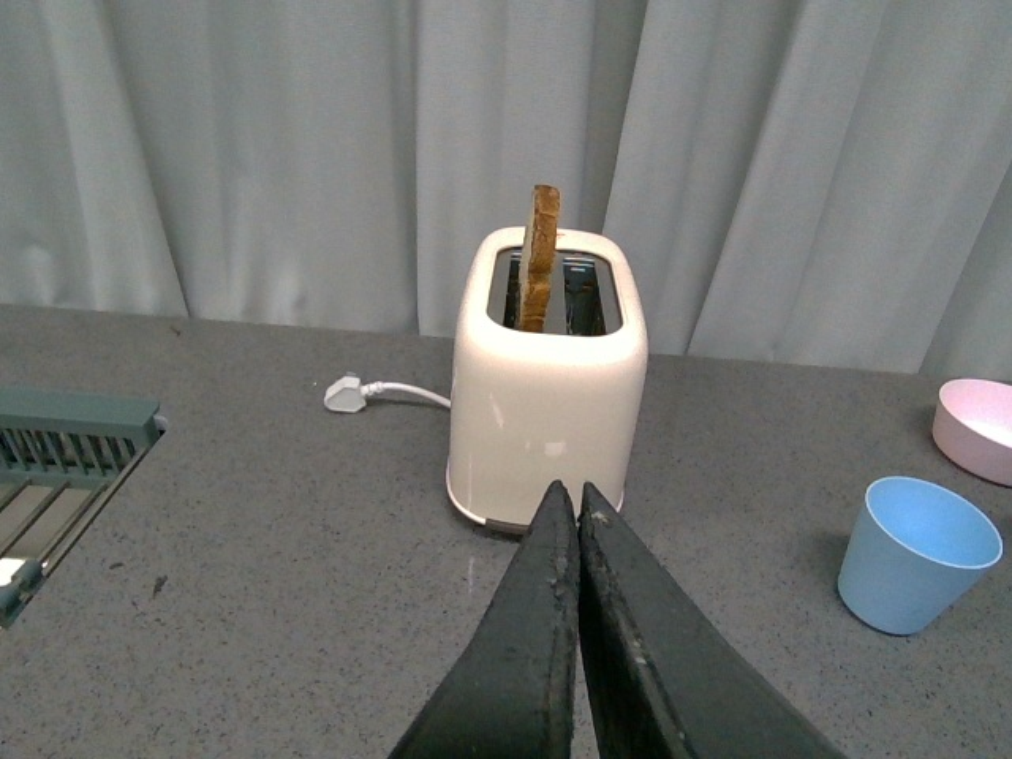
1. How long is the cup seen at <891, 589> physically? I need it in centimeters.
10.3 centimeters.
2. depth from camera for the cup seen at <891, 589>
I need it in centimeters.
39.3 centimeters.
